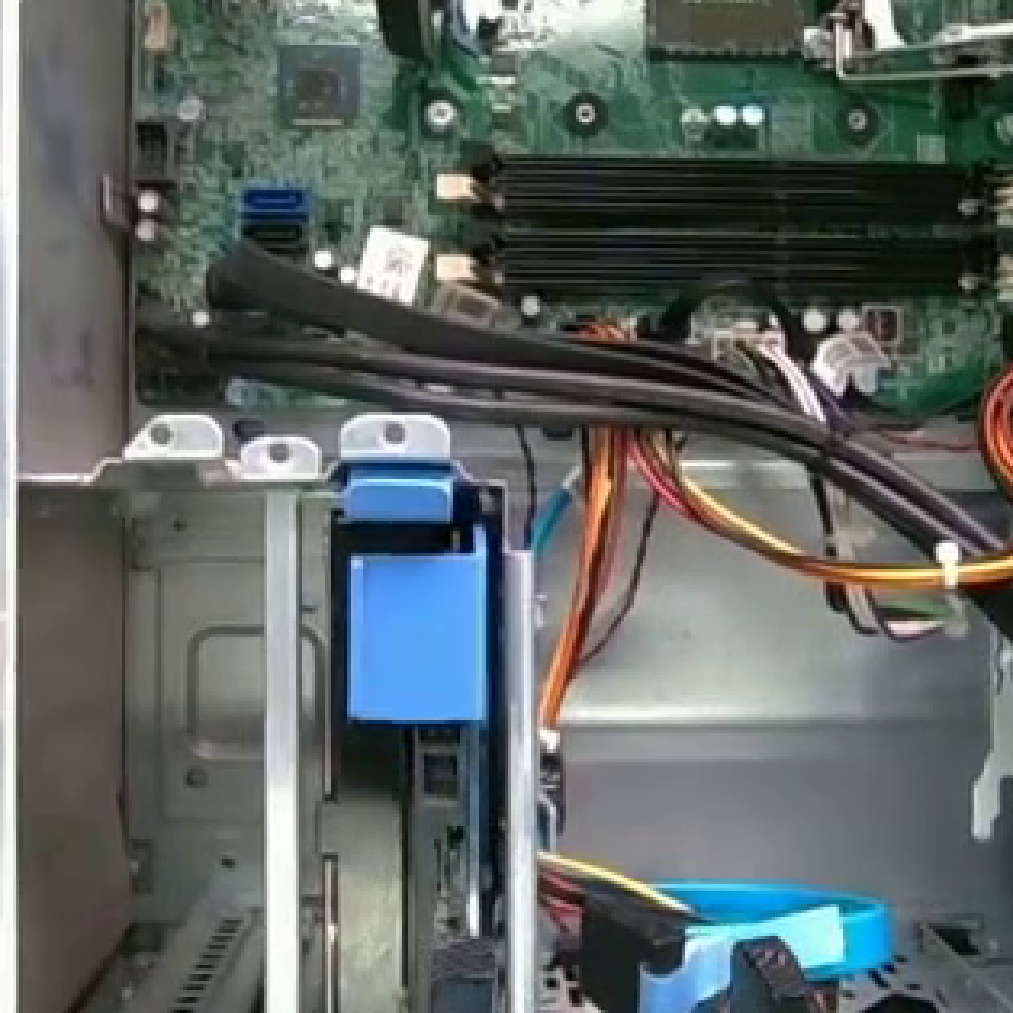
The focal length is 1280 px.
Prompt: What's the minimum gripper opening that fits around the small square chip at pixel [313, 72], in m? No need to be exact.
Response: 0.02 meters

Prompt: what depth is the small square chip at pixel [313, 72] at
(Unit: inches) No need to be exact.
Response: 13 inches

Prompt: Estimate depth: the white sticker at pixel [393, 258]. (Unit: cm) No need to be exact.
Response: 27 centimeters

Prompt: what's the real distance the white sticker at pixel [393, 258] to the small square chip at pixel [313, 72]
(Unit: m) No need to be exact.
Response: 0.10 meters

